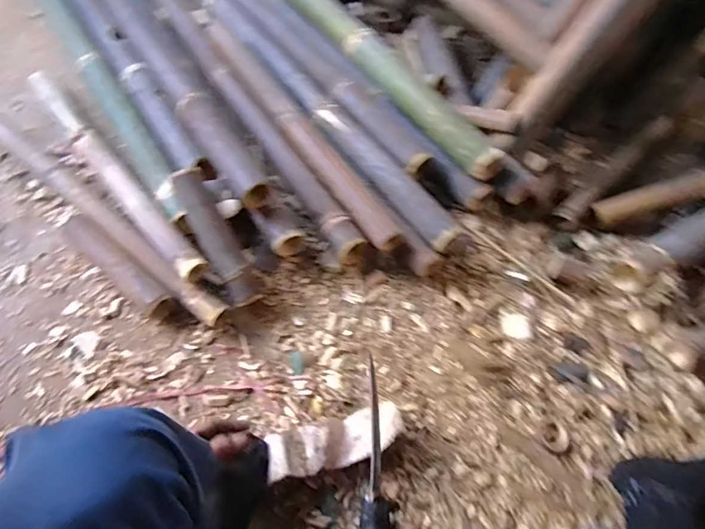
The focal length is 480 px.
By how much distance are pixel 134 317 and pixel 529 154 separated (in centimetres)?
88.5

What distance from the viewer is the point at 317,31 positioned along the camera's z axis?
117.0 cm

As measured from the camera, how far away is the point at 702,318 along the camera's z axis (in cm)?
90.4

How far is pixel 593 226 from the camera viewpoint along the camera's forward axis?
1.016 metres

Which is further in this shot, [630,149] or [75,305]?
[630,149]

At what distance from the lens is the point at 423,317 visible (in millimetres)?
866

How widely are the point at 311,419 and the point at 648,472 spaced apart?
49.2cm

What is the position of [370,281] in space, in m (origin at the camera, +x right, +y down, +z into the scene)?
(0.031, 0.034, 0.881)

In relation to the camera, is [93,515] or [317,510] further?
[317,510]

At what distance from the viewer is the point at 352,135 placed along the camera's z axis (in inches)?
37.98

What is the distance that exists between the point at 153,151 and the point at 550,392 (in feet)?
2.751

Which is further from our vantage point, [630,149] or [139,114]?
[630,149]

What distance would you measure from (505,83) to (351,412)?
0.750 m

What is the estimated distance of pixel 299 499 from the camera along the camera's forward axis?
2.180 ft

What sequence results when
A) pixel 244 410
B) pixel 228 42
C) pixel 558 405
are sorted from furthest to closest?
pixel 228 42 → pixel 558 405 → pixel 244 410

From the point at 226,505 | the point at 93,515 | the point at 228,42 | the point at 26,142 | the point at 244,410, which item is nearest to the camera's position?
the point at 93,515

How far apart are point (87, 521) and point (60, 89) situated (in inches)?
40.88

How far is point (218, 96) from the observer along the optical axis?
3.308ft

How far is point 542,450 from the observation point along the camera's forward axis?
2.480ft

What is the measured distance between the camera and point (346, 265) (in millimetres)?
881

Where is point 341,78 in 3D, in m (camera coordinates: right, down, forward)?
(-0.026, -0.391, 1.052)

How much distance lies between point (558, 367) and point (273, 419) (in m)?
0.489

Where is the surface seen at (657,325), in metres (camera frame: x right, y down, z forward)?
(0.543, 0.113, 0.907)
